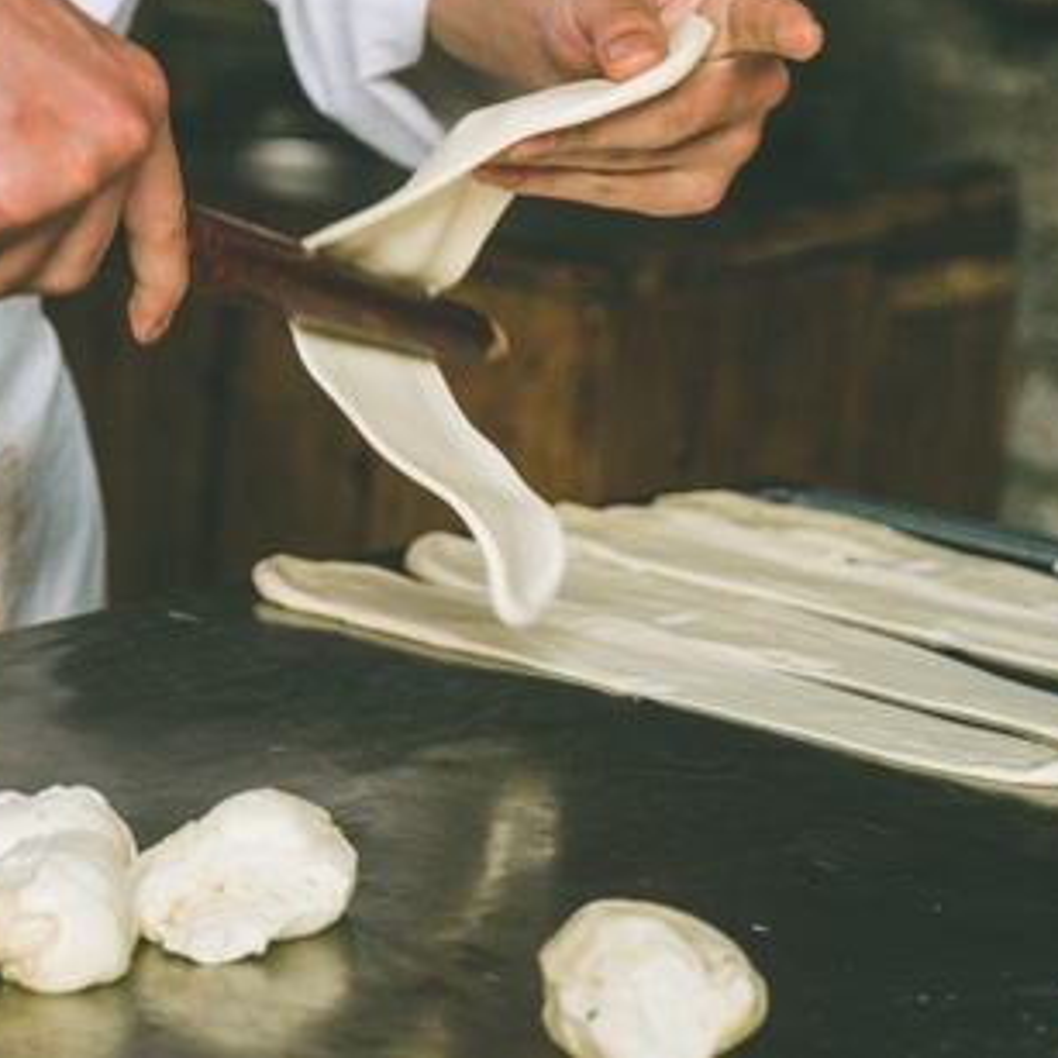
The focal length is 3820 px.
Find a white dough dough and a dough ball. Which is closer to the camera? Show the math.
White dough dough: pixel (663, 673), depth ≈ 143.0 cm
Dough ball: pixel (242, 877), depth ≈ 117.8 cm
Compare the depths: 117.8 < 143.0
Closer: dough ball
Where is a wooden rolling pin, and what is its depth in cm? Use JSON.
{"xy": [211, 236], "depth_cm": 136.0}
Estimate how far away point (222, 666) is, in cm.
141.7
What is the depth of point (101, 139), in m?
1.237
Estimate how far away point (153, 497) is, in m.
2.521
